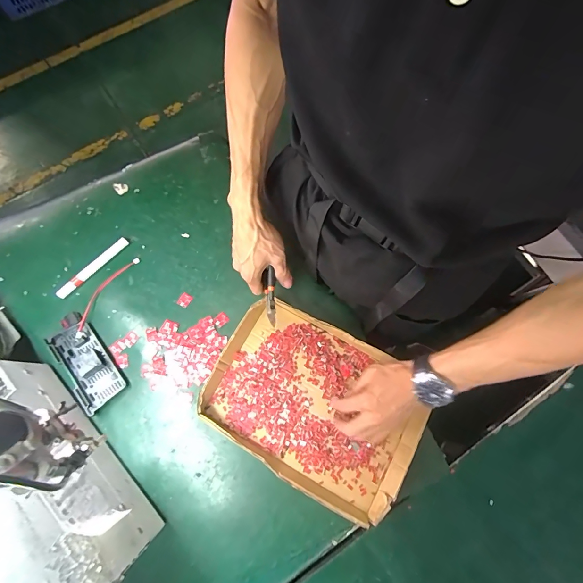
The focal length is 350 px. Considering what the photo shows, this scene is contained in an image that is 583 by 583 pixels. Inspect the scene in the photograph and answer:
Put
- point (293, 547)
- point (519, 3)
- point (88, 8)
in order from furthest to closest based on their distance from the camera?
point (88, 8) → point (293, 547) → point (519, 3)

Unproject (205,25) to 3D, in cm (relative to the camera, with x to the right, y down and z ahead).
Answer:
(-39.4, -121.6, 160.1)

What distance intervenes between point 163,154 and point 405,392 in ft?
2.064

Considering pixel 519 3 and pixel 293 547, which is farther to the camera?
pixel 293 547

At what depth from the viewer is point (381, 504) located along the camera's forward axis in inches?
20.45

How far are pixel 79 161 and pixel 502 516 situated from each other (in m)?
1.832

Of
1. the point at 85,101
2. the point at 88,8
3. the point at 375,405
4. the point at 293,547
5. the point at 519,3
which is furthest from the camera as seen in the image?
the point at 88,8

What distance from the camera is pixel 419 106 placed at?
227mm

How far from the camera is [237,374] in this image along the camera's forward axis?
23.15 inches

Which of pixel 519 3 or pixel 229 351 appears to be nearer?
pixel 519 3

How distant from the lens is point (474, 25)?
6.73 inches

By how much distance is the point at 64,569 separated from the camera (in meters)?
0.328

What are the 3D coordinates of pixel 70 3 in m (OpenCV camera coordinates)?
(-1.091, -1.427, 1.732)

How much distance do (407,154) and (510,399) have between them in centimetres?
53.7

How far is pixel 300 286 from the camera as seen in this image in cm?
63.6

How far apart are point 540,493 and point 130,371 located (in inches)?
27.09

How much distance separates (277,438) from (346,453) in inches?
4.42

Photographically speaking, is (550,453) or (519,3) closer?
(519,3)

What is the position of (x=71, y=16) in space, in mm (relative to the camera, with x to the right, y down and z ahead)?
(-1100, -1379, 1753)

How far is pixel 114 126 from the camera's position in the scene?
1558 mm

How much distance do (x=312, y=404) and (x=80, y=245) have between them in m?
0.508

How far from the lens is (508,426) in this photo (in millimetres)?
579

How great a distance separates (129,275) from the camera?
636mm
